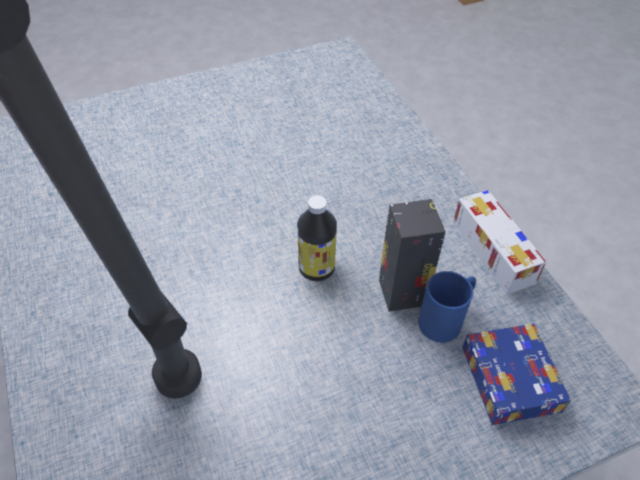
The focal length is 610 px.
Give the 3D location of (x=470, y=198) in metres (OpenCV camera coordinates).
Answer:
(0.290, -0.080, 1.169)

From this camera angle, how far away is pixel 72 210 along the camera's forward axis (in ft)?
2.071

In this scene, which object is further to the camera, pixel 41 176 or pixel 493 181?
pixel 493 181

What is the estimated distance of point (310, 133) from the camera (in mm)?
1393

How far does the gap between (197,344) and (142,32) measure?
233.8 cm

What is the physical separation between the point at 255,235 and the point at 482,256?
440 mm

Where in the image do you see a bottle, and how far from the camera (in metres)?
[316, 241], 1.036 metres

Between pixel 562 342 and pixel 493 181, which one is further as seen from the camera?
pixel 493 181

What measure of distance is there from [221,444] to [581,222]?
5.578 ft

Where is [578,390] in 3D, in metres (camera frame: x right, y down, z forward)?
(0.422, 0.246, 0.989)

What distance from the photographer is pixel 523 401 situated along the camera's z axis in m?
0.927

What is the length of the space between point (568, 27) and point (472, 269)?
2.364m

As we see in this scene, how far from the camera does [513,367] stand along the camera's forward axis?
0.964 metres

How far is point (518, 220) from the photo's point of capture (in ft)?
7.151

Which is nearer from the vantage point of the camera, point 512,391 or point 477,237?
point 512,391

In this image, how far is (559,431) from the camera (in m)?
0.945

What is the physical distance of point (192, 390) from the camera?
97.2 cm

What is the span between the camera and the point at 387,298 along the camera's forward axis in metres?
1.075
